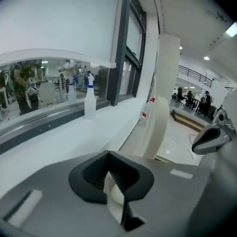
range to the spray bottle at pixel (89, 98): 40.8 cm
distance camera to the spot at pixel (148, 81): 129.8 cm
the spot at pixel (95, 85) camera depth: 61.6 cm
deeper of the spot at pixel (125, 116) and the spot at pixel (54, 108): The spot at pixel (125, 116)
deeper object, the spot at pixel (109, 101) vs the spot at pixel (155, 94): The spot at pixel (155, 94)
